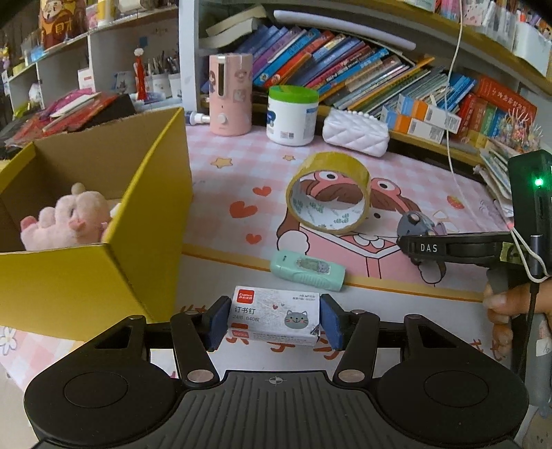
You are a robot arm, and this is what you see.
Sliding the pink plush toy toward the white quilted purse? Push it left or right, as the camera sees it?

right

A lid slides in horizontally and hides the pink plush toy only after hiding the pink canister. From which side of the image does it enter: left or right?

right

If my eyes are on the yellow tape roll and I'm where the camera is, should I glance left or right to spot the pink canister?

left

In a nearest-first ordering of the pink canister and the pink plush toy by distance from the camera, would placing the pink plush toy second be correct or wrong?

wrong

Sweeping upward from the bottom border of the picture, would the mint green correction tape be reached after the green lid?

no

